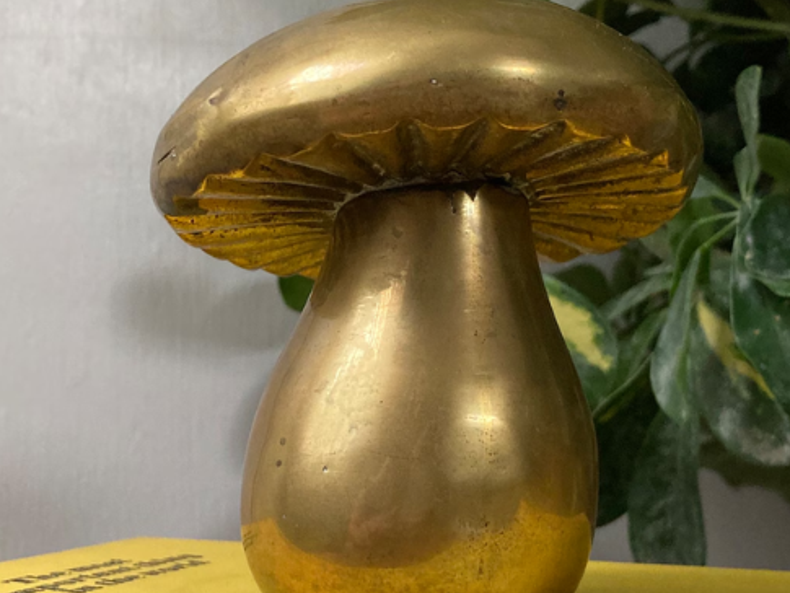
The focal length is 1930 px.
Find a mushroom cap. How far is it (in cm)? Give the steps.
Pixel: (425, 127)
Endpoints: (157, 147), (689, 108)
Span in the image = sqrt((689 - 157)**2 + (147 - 108)**2) = 533 px
Physical span ~ 8.3 cm
Depth = focal length * physical span / span in the image = 1930 * 8.3 / 533 = 30.1 cm
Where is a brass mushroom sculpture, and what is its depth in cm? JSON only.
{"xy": [425, 290], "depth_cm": 31.1}
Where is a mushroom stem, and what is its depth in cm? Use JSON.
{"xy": [422, 432], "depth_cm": 30.1}
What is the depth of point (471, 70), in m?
0.290
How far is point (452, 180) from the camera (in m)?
0.317
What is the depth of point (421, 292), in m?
0.311
